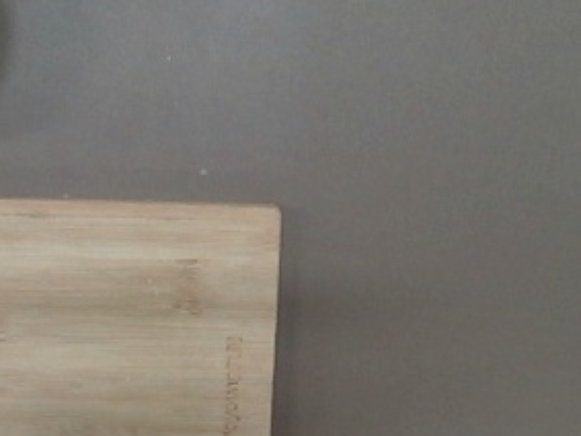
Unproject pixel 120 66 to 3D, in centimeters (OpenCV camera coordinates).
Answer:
(-10.6, -9.3, 49.3)

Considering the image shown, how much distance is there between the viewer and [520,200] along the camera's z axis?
542 mm

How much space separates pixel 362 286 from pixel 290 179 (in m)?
0.09

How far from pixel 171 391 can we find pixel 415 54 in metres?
0.26

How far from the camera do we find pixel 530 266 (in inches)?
21.58

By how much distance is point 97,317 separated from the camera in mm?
493

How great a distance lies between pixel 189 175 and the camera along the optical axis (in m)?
0.51

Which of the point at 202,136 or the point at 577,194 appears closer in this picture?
the point at 202,136

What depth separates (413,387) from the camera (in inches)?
21.43

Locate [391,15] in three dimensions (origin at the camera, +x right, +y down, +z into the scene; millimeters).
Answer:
(59, -122, 517)

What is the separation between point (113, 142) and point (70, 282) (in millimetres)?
92

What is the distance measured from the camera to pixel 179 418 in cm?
50.8

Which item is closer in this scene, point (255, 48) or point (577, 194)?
point (255, 48)

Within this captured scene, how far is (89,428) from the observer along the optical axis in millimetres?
499

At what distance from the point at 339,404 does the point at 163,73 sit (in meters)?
0.24

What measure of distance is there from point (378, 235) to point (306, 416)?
0.13 metres

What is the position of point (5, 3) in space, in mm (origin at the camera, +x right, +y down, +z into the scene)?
(-174, -131, 478)

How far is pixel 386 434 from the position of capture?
1.788 ft

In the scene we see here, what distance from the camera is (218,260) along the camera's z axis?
50.1cm

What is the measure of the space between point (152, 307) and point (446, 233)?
7.68 inches
